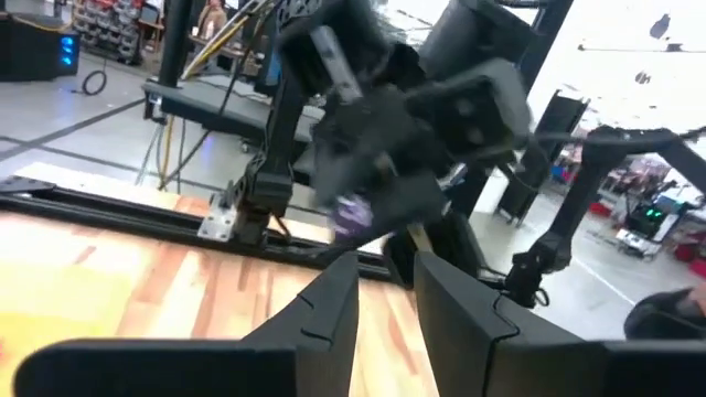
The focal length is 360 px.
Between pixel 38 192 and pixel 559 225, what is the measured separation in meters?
0.921

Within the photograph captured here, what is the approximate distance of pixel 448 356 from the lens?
79mm

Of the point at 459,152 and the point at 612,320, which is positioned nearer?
the point at 459,152

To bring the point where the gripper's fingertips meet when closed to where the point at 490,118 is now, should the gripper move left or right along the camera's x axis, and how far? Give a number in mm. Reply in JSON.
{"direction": "right", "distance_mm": 67}

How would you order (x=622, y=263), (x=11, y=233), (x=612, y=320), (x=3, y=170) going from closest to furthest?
(x=11, y=233), (x=3, y=170), (x=612, y=320), (x=622, y=263)

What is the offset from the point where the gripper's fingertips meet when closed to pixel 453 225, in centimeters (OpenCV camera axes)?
(5.3, -0.4, 12.2)

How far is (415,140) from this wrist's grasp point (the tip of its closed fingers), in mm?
107

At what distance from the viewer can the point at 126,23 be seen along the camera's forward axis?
498.1 cm

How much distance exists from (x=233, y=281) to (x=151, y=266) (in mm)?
117

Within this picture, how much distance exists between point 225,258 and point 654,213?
18.664ft

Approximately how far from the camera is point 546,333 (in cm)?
6.0

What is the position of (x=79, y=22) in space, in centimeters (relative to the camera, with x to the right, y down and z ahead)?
(-376.1, -244.6, 481.4)

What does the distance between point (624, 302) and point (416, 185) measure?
397.3 cm

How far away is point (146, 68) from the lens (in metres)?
5.361

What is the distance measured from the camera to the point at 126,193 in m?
0.654

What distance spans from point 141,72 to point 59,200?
19.090ft

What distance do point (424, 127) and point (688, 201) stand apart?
5.836 m

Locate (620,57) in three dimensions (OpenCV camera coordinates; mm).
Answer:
(2868, -1566, 3834)

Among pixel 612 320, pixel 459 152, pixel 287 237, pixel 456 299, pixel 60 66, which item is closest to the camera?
pixel 456 299

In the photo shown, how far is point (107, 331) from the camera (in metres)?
0.396

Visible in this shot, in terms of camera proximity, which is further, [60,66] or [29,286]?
[60,66]

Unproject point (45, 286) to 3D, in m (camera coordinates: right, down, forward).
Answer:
(-0.334, 0.090, 0.380)

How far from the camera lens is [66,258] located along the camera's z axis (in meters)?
0.471

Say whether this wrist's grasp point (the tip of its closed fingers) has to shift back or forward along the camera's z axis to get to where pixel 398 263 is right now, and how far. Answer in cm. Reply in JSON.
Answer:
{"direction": "forward", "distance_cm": 12.9}

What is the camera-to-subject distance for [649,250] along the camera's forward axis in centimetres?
465.6

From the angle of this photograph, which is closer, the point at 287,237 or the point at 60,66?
the point at 287,237

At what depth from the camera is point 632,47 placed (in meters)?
3.772
